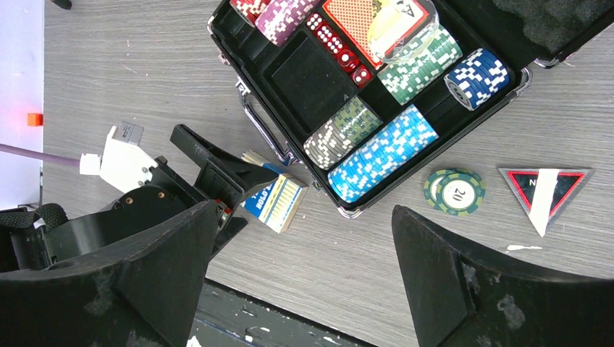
Operator: Tell me the distance from the viewpoint to the spot at pixel (343, 146).
Robot: 31.4 cm.
Operator: Tell me the distance from the viewpoint to the spot at pixel (159, 195).
Robot: 20.7 cm.
Operator: Tell me the distance from the viewpoint to the spot at pixel (136, 42).
Robot: 48.8 cm.
Operator: Tell me the distance from the viewpoint to the spot at pixel (17, 267).
Robot: 19.4 cm.
Operator: Tell me the distance from the viewpoint to the spot at pixel (448, 176).
Robot: 29.3 cm.
Operator: Tell me the distance from the viewpoint to the spot at pixel (435, 68).
Robot: 27.4 cm.
